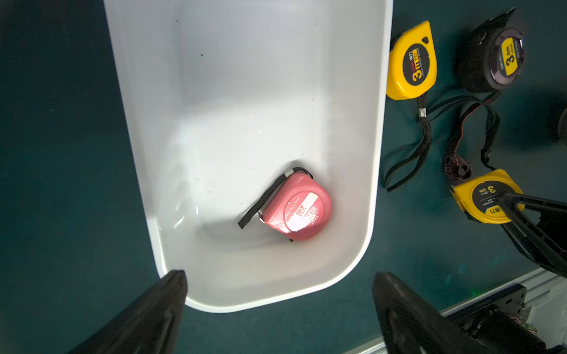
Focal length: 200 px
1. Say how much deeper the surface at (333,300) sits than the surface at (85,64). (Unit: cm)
Approx. 11.6 cm
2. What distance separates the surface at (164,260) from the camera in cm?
Approx. 12.7 cm
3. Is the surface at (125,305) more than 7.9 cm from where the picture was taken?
Yes
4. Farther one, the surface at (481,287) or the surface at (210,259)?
The surface at (481,287)
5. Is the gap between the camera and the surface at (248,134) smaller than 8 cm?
No
